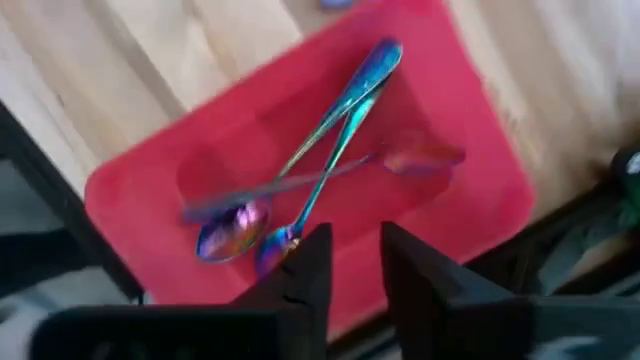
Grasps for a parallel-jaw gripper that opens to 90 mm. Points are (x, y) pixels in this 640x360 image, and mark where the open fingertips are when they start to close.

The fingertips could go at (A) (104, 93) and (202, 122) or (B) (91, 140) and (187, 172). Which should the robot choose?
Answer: B

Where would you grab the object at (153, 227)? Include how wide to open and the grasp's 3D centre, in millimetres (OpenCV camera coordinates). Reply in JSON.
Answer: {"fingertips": [[116, 262], [195, 184]], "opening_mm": 68, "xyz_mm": [-96, 24, 182]}

